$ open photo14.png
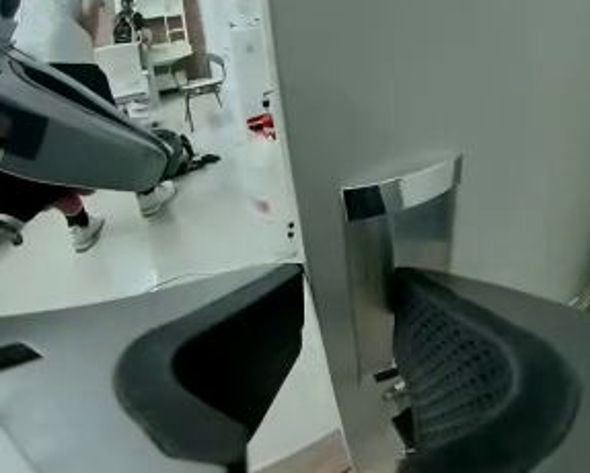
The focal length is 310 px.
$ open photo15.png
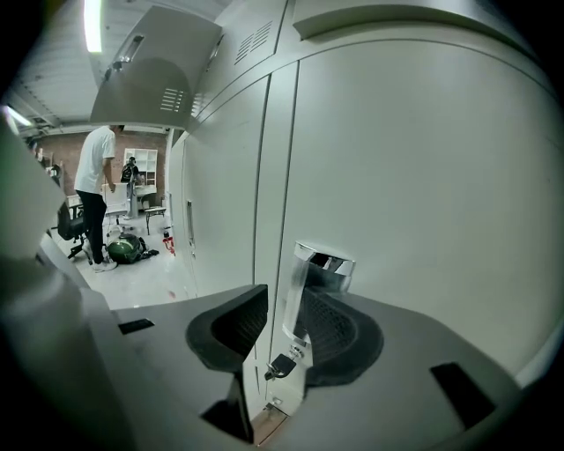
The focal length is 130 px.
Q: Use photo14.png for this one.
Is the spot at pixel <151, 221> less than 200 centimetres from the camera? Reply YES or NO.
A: YES
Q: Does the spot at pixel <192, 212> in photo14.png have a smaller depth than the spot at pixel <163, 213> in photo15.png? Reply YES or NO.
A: YES
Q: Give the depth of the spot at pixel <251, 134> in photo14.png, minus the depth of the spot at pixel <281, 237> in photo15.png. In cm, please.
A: 98.6 centimetres
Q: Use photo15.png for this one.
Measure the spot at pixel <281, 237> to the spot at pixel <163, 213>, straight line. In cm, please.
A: 302.5 centimetres
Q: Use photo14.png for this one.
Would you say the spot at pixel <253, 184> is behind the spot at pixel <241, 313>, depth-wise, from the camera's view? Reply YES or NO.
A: YES
